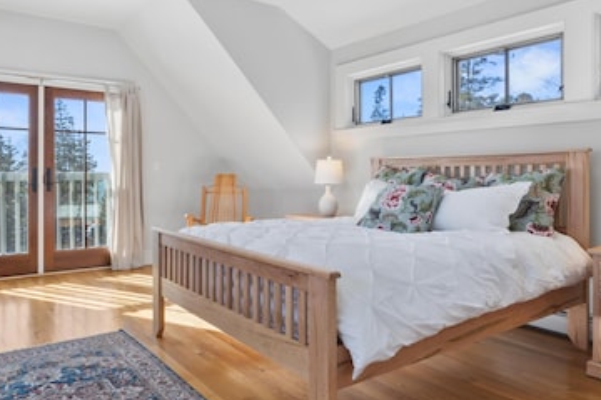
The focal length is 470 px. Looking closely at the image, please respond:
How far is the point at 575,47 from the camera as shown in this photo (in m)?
3.32

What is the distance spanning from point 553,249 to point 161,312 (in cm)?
233

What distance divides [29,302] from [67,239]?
47.0 inches

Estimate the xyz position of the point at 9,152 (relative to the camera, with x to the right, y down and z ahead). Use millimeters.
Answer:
(-2882, -459, 4219)

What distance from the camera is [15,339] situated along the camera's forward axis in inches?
111

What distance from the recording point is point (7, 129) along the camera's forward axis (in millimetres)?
4186

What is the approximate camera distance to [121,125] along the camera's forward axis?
4744 mm

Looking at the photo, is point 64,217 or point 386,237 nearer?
point 386,237

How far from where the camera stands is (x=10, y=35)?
13.3 ft

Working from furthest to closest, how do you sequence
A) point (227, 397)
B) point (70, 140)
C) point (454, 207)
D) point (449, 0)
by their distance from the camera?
point (70, 140) → point (449, 0) → point (454, 207) → point (227, 397)

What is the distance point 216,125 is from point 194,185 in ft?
2.66

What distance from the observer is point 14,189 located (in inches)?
168

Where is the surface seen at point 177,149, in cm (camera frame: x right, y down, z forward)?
(-146, -60, 535)

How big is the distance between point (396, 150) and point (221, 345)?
2.38 metres

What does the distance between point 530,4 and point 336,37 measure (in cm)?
174

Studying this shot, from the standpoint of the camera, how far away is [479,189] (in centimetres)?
320

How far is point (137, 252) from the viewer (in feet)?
16.4

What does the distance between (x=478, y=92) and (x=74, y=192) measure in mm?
3934

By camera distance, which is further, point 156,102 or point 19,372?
point 156,102

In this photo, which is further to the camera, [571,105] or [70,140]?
[70,140]

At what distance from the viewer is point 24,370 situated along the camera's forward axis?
2.38m

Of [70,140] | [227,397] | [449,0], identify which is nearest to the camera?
[227,397]

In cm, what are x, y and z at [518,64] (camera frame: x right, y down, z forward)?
(158, -103, 376)
